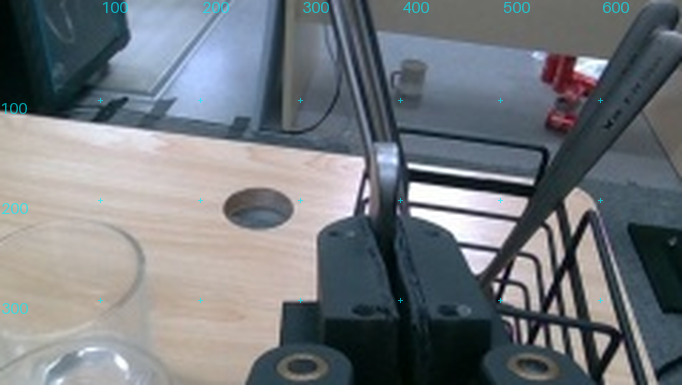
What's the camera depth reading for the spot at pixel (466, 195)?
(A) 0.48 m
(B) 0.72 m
(A) 0.48 m
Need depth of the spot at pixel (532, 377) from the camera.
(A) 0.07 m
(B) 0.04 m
(A) 0.07 m
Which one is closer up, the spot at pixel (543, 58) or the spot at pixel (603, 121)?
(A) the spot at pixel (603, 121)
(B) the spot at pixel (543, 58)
(A) the spot at pixel (603, 121)
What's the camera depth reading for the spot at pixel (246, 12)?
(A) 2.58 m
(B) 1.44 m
(A) 2.58 m
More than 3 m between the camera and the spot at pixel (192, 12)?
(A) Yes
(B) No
(B) No
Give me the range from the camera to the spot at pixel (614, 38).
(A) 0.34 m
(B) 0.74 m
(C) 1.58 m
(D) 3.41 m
(C) 1.58 m
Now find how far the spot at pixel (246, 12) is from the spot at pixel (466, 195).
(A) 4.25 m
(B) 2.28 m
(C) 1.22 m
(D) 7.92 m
(B) 2.28 m
